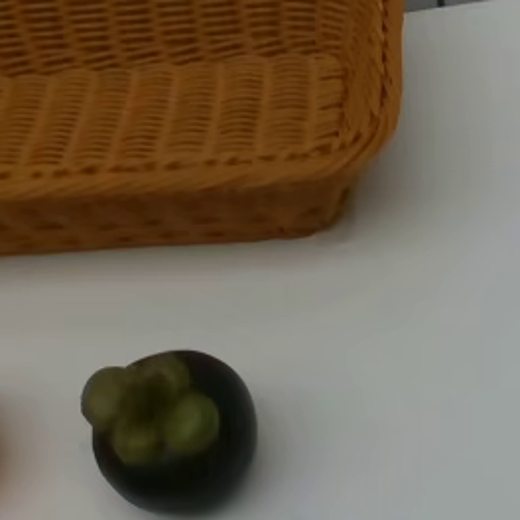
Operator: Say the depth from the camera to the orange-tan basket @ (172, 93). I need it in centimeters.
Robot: Around 65.9 cm
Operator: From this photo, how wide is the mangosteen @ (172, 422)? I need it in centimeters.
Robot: Around 5.9 cm
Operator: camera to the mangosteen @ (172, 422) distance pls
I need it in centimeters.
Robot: Around 42.3 cm
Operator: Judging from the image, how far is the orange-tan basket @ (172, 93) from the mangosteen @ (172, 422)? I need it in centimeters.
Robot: Around 28.7 cm
